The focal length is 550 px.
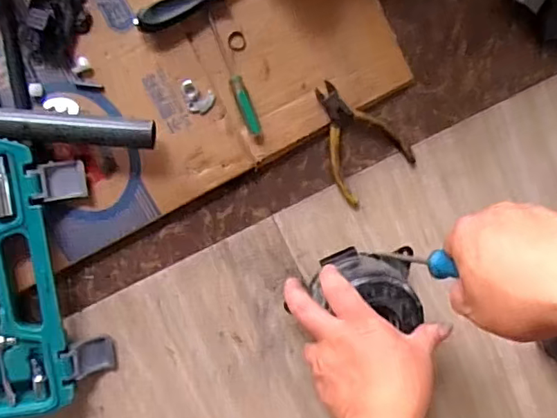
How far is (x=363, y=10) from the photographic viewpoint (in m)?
0.51

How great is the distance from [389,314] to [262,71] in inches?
9.74

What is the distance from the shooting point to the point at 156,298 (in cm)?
53.8

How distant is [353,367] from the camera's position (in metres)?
0.43

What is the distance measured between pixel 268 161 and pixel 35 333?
26.5 centimetres

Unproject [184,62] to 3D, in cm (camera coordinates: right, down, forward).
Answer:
(-8.5, -13.2, 49.6)

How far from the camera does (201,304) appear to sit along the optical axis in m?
0.54

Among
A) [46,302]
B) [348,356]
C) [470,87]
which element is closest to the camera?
[348,356]

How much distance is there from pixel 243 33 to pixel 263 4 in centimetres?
3.2

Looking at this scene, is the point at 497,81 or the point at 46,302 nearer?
the point at 46,302

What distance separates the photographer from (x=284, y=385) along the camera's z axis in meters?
0.55

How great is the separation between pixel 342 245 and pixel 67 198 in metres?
0.26

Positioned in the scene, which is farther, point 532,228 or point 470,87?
point 470,87

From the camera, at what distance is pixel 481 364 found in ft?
1.89

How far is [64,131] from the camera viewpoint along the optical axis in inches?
18.18

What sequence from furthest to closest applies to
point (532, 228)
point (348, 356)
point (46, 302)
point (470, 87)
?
point (470, 87) → point (46, 302) → point (348, 356) → point (532, 228)

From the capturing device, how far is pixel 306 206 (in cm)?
53.9

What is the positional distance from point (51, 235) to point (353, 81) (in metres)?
0.32

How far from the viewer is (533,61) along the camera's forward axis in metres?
0.54

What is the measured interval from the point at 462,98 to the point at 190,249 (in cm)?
30.5

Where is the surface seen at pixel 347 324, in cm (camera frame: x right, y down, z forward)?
(5.7, 9.5, 45.0)

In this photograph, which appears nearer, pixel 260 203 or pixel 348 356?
pixel 348 356

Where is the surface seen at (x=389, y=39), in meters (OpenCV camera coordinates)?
(0.105, -0.160, 0.518)
